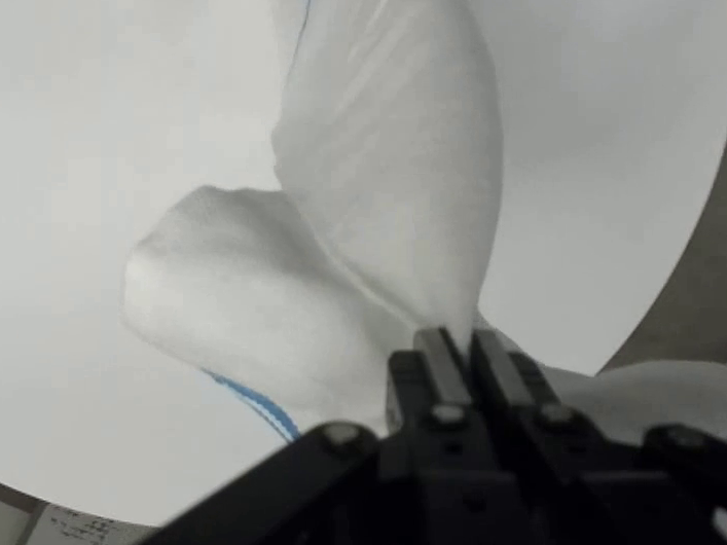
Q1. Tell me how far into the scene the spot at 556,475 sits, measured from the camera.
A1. 0.115 meters

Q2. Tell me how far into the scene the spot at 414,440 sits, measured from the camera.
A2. 0.125 meters

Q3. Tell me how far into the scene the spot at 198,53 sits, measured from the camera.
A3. 0.611 meters

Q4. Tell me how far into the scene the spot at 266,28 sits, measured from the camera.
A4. 0.602 meters

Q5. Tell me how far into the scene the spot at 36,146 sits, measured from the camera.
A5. 0.645 meters

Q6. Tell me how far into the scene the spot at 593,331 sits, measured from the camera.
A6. 0.703 meters

